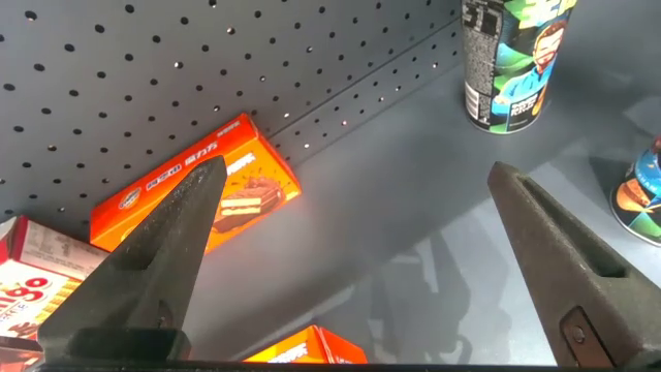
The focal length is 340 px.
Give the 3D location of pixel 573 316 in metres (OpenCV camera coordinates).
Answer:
(0.059, 0.031, 0.081)

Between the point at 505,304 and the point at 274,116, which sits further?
the point at 274,116

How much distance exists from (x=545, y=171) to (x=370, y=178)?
15.7 centimetres

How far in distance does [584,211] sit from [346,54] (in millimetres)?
241

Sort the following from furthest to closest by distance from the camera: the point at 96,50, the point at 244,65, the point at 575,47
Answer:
the point at 575,47, the point at 244,65, the point at 96,50

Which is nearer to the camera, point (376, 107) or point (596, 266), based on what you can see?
point (596, 266)

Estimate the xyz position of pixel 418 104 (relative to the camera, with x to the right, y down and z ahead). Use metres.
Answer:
(0.099, -0.093, 0.381)

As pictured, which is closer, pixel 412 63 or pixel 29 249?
pixel 29 249

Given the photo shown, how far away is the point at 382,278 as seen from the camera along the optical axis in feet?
0.954

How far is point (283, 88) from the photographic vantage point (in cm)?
32.2

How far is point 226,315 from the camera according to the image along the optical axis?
31.9 centimetres

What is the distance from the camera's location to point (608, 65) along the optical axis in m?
0.331

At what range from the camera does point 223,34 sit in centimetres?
26.8

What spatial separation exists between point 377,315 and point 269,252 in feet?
0.415

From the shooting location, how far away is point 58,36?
0.735ft

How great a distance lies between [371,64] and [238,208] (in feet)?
0.644

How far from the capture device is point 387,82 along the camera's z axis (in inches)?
14.39

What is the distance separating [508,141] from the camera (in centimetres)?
32.1

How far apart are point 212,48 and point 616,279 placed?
0.285 metres

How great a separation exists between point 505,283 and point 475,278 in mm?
21

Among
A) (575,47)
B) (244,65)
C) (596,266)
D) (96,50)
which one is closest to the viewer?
(596,266)

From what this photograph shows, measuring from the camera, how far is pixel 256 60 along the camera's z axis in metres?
0.293

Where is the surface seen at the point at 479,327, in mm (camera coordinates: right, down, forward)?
(109, 102, 247)
